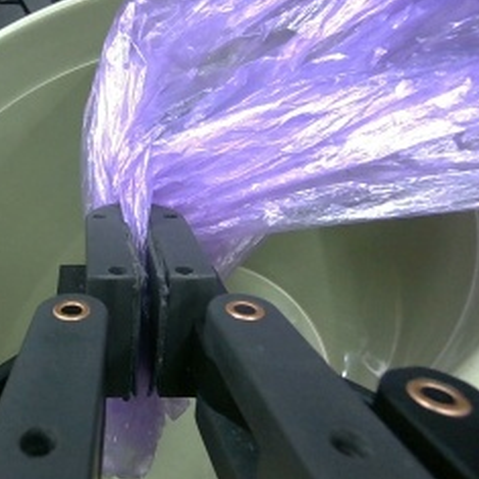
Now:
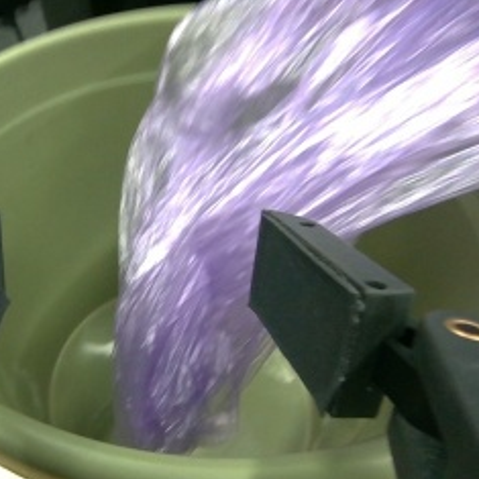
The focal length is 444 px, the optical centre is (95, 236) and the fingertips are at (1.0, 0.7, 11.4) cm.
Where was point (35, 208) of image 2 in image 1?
[23, 206]
